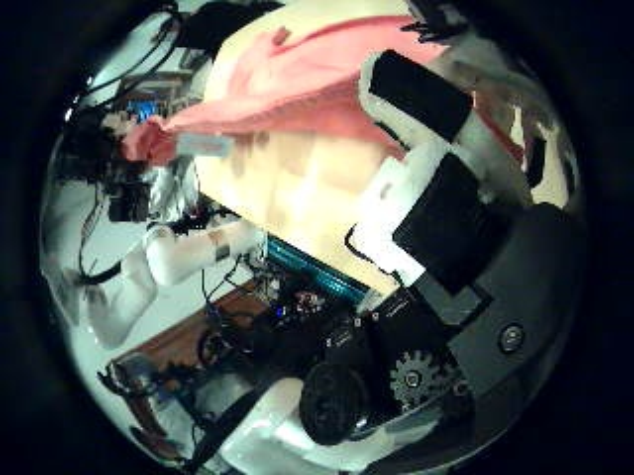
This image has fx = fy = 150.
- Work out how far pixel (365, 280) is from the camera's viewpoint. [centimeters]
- Close to 26.8 cm.
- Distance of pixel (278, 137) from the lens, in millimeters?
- The camera is 277 mm from pixel (278, 137).
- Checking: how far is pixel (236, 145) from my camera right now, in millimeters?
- I'd say 353 mm.
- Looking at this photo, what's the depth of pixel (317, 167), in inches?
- It's about 10.0 in away.
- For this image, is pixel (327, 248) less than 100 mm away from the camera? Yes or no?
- no
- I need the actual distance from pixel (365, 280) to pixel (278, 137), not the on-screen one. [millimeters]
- roughly 339 mm
